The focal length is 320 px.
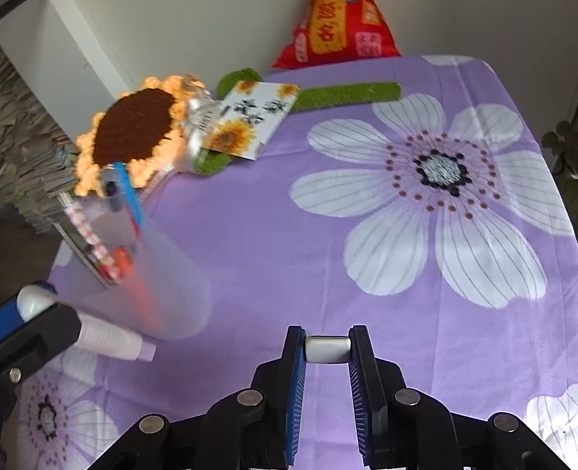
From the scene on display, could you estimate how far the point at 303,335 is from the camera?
113mm

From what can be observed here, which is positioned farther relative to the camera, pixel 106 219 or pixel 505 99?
pixel 505 99

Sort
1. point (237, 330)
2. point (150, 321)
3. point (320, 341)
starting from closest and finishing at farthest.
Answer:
point (320, 341) → point (150, 321) → point (237, 330)

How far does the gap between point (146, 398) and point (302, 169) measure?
24.9 centimetres

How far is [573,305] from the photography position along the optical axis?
0.161 meters

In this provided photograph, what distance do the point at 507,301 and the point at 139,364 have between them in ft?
0.972

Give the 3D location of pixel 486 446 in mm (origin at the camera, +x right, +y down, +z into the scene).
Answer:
(46, 50, 54)

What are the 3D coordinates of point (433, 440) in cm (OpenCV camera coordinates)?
(3.1, 4.5, 5.5)

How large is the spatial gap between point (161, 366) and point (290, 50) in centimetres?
47.7

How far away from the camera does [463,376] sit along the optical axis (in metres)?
0.169

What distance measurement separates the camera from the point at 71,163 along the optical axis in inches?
37.25

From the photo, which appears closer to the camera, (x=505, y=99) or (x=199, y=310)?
(x=199, y=310)

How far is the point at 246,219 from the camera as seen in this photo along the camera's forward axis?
0.956 ft

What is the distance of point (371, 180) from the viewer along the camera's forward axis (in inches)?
10.79

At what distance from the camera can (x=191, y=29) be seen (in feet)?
1.781

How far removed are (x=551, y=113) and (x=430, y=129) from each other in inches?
23.93

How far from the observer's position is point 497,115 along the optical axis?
0.272 metres

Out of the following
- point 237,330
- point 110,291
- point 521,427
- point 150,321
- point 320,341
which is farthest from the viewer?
point 237,330

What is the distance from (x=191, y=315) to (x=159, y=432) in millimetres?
177

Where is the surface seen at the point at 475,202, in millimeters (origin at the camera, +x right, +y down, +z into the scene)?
(150, -28, 232)

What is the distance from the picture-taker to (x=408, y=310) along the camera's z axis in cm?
20.5

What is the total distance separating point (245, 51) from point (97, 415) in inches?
25.63

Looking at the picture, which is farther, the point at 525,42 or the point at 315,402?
the point at 525,42
